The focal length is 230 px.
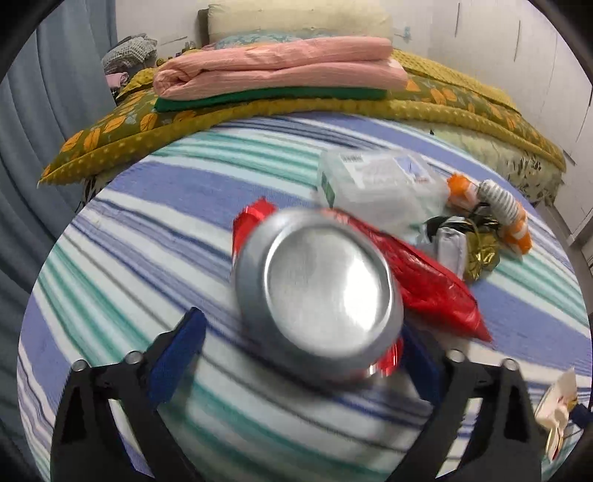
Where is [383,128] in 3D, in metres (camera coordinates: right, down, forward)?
(0.114, -0.156, 0.252)

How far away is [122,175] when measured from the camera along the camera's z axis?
201 millimetres

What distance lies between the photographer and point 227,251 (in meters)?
0.140

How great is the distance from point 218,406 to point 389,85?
382 millimetres

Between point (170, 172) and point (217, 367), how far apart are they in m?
0.186

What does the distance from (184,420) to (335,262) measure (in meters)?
0.108

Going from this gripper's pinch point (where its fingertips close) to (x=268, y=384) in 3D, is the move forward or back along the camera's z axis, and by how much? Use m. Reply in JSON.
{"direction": "back", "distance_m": 0.035}

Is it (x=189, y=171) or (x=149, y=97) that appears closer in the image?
(x=189, y=171)

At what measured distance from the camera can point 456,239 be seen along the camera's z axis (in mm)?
108

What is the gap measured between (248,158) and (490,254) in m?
0.215

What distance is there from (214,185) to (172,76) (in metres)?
0.167

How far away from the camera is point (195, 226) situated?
0.498 feet

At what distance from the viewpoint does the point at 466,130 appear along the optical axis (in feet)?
1.093

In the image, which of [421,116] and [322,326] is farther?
[421,116]

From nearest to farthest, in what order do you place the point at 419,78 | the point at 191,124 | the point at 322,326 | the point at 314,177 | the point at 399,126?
the point at 322,326
the point at 314,177
the point at 191,124
the point at 399,126
the point at 419,78

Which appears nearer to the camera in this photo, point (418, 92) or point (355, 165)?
point (355, 165)

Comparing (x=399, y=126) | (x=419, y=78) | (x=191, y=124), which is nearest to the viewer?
(x=191, y=124)

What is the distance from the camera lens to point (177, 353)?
7.7 cm

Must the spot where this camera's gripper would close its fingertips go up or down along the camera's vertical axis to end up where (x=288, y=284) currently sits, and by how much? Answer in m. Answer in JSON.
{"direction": "up", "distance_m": 0.024}

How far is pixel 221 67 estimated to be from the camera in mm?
190

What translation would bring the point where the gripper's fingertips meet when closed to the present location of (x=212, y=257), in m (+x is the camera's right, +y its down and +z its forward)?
(-0.053, -0.028, 0.006)

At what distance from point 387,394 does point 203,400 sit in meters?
0.092

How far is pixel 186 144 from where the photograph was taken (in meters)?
0.225

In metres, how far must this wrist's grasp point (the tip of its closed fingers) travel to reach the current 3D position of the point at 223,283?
0.045

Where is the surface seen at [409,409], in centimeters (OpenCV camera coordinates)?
(5.8, 8.3, 8.4)

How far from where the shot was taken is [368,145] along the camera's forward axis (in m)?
0.220

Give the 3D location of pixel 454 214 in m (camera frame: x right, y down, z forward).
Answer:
(0.126, -0.026, 0.146)
